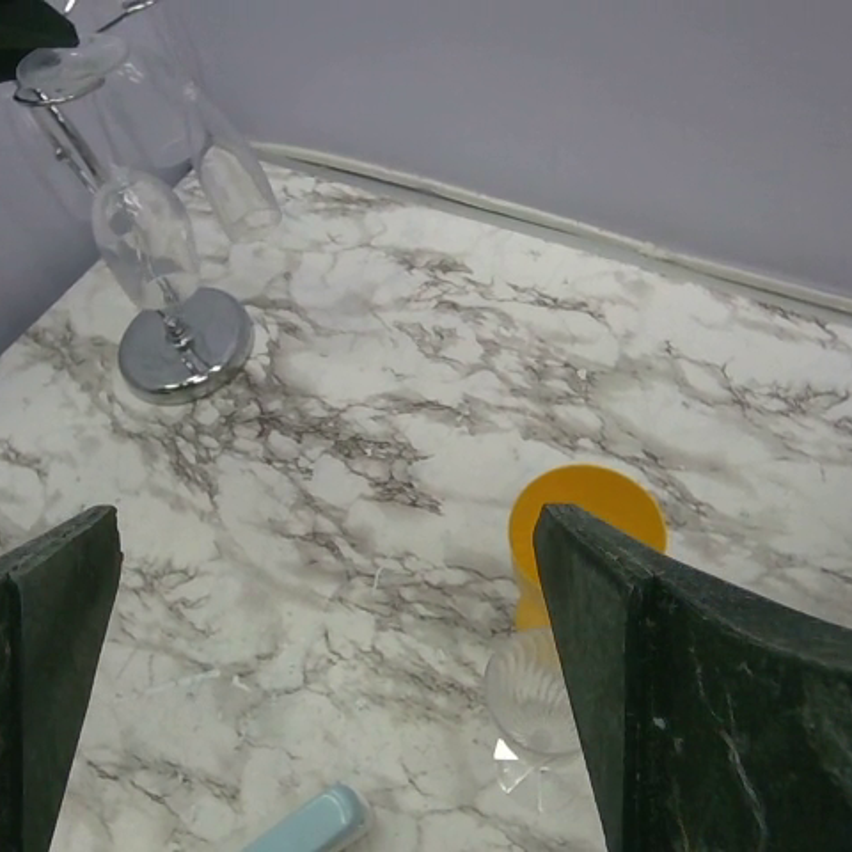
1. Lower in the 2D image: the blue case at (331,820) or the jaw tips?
the blue case at (331,820)
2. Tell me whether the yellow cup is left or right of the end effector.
right
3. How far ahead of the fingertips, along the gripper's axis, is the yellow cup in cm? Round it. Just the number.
14
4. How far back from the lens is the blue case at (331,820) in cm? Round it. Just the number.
43
